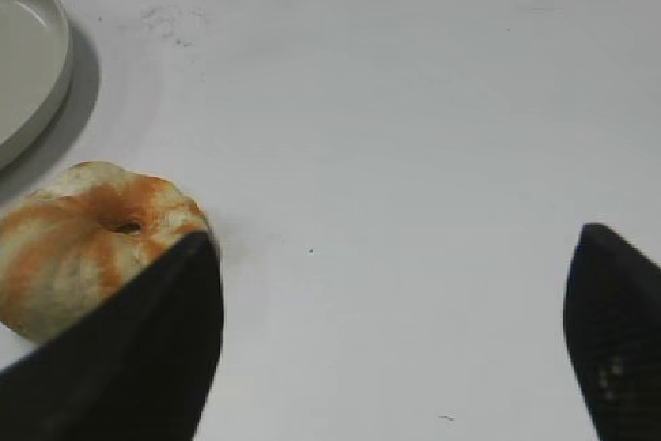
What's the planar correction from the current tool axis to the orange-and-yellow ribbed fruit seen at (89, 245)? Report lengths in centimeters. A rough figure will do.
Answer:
Go 15 cm to the left and 11 cm down.
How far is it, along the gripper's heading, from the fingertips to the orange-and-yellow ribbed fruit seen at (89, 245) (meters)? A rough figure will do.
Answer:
About 0.19 m along the axis.
